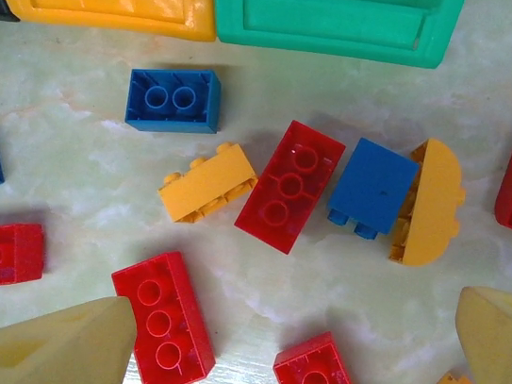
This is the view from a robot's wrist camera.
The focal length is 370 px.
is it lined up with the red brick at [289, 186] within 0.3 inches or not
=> No.
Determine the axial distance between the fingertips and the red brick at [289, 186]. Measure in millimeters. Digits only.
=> 104
